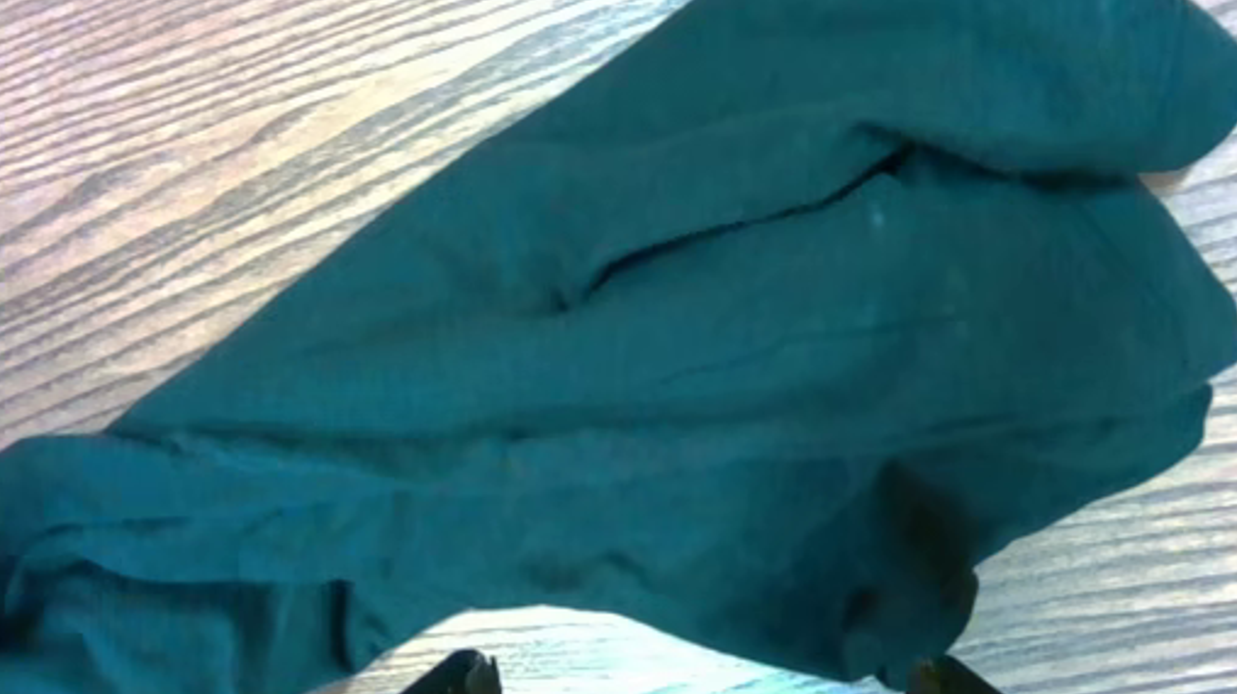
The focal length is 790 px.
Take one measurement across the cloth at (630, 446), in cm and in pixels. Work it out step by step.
True size ≈ 16.1 cm
Endpoints: (448, 168), (772, 663)
Apparent size = √((772 − 448)² + (663 − 168)²) = 592 px
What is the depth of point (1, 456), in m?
0.239
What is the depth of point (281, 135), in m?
0.244
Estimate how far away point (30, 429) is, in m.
0.268
